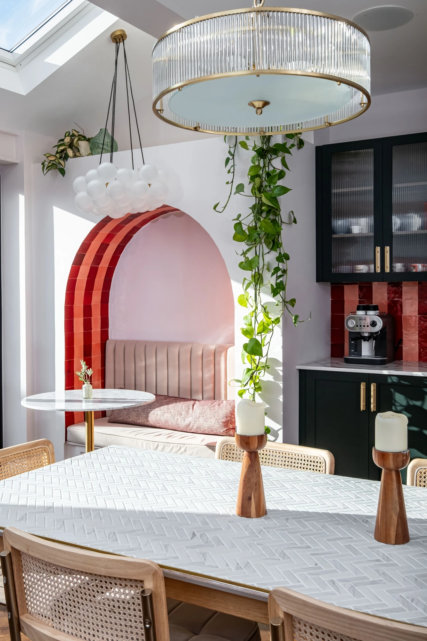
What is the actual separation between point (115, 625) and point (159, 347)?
11.6 feet

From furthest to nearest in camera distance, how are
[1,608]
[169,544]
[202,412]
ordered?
[202,412] > [1,608] > [169,544]

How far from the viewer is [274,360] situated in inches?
143

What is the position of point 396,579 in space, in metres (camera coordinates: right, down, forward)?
(0.43, 0.60, 1.37)

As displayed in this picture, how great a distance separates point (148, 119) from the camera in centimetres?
471

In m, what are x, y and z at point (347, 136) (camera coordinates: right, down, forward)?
(1.02, -1.40, 4.49)

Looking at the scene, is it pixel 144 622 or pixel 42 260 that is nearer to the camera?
pixel 144 622

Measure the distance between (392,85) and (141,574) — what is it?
12.7 feet

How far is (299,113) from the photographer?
1.73m

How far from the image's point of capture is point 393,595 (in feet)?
4.28

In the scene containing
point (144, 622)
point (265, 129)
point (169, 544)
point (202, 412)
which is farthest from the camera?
point (202, 412)

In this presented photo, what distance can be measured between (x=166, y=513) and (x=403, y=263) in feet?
8.94

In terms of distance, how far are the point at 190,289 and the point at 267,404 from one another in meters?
1.57

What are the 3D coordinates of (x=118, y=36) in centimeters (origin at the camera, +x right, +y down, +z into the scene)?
(-64, -193, 401)

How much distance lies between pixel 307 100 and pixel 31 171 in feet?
11.6

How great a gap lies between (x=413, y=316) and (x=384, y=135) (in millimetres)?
1351

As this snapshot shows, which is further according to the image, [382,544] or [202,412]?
[202,412]

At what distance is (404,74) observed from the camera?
3896 millimetres

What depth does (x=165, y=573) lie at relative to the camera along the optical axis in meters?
1.44

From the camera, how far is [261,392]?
12.0ft

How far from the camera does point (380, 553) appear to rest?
4.96ft

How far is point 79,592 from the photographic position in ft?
4.51

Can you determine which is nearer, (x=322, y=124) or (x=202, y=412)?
(x=322, y=124)
